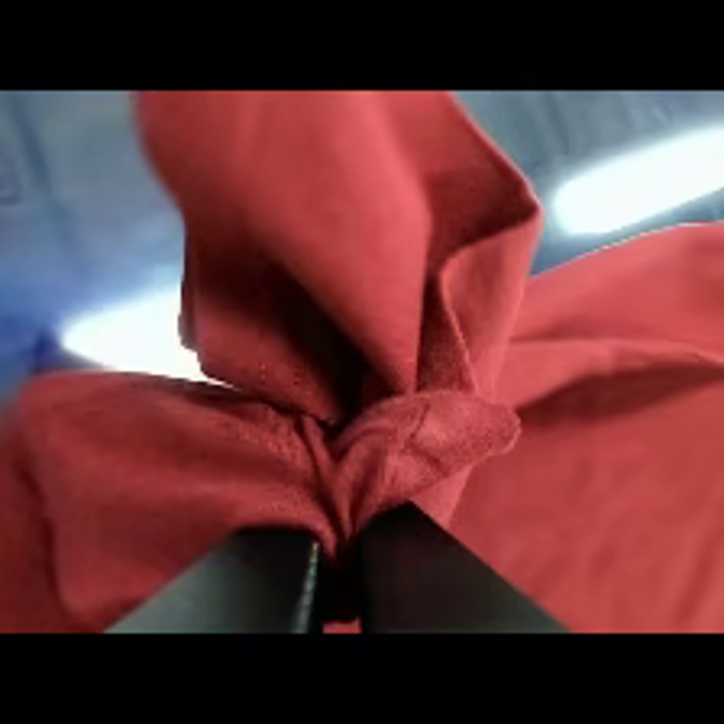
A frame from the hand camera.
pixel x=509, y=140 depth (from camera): 0.387m
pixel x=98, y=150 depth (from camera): 0.298m
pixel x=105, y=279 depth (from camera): 0.291m
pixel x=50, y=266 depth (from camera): 0.283m
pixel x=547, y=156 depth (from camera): 0.396m
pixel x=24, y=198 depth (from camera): 0.283m
